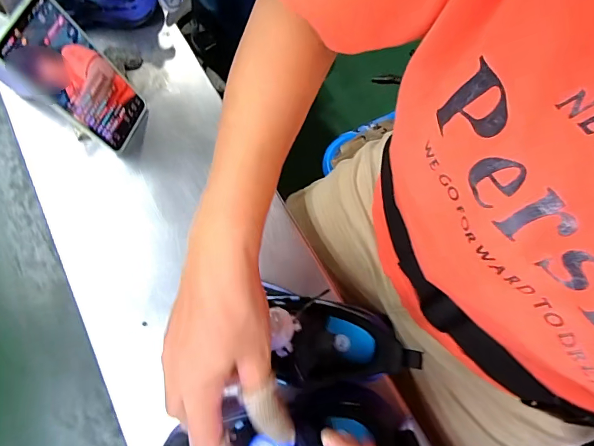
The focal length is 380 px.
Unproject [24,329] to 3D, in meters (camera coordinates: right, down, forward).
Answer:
(-0.292, 0.113, 0.400)

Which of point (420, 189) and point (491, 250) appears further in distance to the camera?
point (420, 189)

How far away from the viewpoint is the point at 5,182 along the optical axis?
1.442 ft

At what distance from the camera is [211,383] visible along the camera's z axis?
22.4cm

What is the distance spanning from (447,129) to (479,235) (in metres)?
0.060

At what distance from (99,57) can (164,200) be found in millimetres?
162

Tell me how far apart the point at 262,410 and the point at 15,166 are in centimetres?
42.5

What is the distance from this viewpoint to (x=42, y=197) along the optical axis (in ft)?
1.410

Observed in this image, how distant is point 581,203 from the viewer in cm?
17.8

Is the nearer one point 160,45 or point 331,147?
point 160,45

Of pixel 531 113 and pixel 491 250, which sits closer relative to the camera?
pixel 531 113

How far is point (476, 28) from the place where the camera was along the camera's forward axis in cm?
16.9

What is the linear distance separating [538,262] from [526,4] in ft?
0.399

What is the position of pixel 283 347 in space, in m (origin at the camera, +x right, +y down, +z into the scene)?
(-0.011, 0.089, 0.282)

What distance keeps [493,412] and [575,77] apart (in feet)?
1.142

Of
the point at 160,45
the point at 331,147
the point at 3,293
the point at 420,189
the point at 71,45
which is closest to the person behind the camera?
the point at 420,189

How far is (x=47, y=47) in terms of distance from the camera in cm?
32.9

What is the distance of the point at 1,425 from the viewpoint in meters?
0.367

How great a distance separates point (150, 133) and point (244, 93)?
24.6 cm

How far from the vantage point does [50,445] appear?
1.194 ft

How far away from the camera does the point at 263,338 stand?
23.6 cm

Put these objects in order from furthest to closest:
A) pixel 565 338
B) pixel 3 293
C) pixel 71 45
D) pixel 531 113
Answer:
pixel 3 293 > pixel 71 45 > pixel 565 338 > pixel 531 113

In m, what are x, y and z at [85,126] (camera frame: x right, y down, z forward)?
(-0.220, -0.100, 0.380)
